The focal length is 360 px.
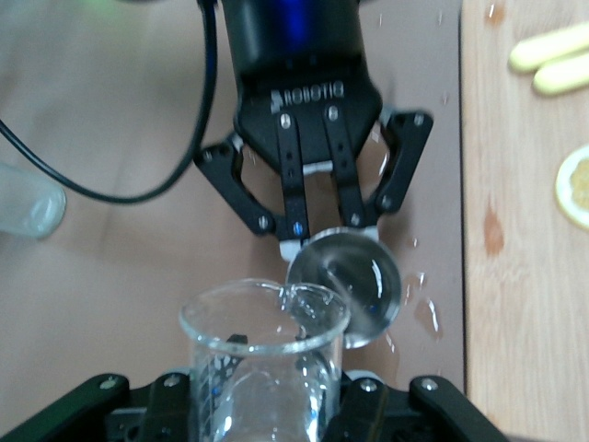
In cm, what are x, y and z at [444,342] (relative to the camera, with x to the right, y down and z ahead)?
(10.2, 8.2, 24.3)

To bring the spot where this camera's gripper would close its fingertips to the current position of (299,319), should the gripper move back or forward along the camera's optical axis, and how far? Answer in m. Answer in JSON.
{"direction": "back", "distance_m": 0.028}

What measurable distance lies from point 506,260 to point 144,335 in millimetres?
309

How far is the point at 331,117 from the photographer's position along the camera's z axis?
178 millimetres

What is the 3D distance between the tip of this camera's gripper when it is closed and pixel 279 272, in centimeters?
14.1

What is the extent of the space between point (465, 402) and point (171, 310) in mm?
287

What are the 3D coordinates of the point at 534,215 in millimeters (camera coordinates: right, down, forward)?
(155, -4, 230)

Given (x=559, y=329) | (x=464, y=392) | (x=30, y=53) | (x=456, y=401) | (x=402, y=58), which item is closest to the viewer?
(x=456, y=401)

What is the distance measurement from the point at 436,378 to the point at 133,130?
1.418 ft

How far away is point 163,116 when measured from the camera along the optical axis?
41.9cm

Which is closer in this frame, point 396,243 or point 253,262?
point 396,243

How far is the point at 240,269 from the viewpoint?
0.319 m

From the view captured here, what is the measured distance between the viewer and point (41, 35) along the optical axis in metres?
0.591

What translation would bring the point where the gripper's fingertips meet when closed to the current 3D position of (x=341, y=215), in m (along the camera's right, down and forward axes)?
(0.033, -0.063, 0.010)

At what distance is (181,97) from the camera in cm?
41.8

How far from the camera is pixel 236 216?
0.337 metres

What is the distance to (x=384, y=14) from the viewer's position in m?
0.348

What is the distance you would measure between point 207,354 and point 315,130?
120 millimetres

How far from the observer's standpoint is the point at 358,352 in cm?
26.1

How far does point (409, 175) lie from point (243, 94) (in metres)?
0.095

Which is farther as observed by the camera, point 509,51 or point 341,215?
point 509,51

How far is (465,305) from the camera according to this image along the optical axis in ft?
0.802

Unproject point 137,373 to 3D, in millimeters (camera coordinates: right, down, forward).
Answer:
(-146, 138, 324)

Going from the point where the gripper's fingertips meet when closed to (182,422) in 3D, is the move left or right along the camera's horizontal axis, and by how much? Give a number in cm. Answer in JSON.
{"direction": "left", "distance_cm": 1.8}

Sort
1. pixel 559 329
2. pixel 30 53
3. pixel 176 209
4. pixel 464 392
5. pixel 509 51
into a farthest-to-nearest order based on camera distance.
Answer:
pixel 30 53 → pixel 176 209 → pixel 509 51 → pixel 464 392 → pixel 559 329

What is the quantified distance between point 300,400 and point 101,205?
0.394m

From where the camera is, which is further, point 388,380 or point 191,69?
point 191,69
